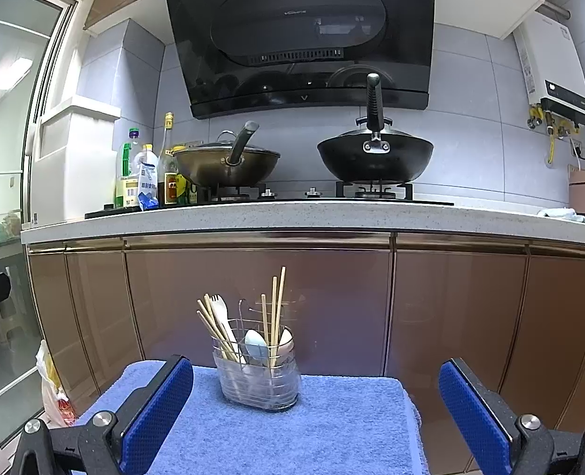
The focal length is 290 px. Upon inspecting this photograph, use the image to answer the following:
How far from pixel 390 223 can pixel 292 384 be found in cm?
31.4

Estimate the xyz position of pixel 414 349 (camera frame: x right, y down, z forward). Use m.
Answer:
(0.237, 0.214, 0.496)

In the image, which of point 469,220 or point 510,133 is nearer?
point 469,220

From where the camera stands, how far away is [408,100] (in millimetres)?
907

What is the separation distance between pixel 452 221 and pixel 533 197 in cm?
86.8

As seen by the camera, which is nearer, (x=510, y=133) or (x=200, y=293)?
(x=200, y=293)

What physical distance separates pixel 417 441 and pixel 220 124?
118.5 cm

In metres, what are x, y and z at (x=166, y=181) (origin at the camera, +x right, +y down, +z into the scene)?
(-0.419, -0.195, 0.887)

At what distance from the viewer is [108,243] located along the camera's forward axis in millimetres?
585

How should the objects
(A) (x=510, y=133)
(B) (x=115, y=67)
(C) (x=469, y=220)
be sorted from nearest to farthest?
(C) (x=469, y=220) < (B) (x=115, y=67) < (A) (x=510, y=133)

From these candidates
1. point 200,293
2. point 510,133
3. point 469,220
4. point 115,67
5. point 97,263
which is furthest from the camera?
point 510,133

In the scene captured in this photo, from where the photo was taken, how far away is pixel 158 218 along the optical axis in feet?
1.782

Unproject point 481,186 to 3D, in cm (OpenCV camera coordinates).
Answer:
(72.5, -22.3, 94.2)

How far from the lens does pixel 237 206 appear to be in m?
0.511

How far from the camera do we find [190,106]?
101.6 cm

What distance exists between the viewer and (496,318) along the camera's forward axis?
45.8 cm

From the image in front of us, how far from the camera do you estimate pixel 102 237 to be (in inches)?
23.13

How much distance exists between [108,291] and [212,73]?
31.34 inches

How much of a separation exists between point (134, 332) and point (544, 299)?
3.112 ft

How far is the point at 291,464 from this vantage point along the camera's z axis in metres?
0.303

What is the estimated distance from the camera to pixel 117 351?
0.624 m

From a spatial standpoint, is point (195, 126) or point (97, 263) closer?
point (97, 263)

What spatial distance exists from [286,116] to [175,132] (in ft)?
1.592
